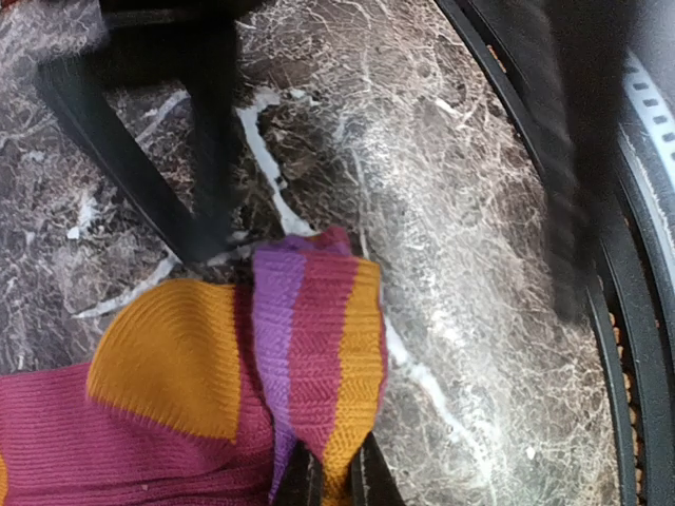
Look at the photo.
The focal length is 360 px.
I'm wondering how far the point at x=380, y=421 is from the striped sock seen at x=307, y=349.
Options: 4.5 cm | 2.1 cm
4.5 cm
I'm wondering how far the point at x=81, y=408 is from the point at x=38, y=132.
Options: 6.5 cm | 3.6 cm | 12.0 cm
12.0 cm
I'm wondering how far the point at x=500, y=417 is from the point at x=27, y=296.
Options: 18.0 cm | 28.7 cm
18.0 cm
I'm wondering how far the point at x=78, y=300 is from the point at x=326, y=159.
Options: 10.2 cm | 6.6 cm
10.2 cm
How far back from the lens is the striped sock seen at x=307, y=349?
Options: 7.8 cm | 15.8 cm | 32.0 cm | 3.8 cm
7.8 cm
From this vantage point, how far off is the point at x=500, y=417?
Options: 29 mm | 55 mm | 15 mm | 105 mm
105 mm
